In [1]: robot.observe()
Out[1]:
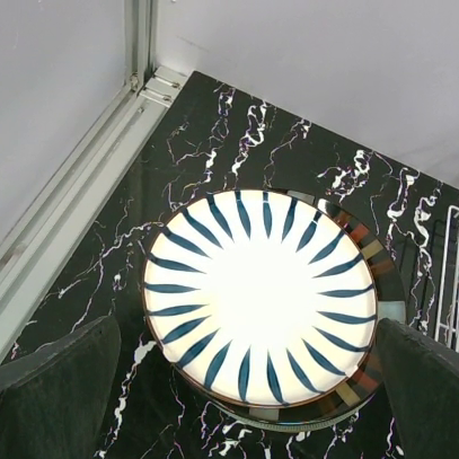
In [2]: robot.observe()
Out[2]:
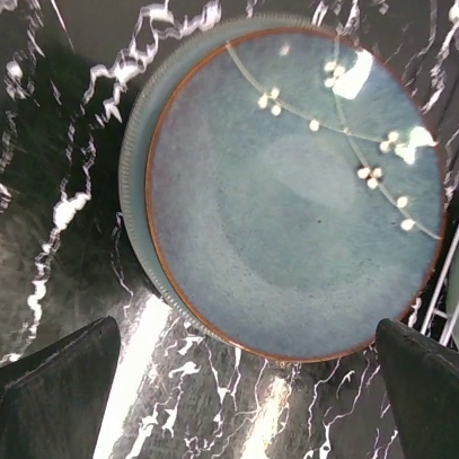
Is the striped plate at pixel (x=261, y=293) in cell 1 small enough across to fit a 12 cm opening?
no
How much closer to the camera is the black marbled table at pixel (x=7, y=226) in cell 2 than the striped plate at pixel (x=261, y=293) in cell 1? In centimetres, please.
11.7 cm
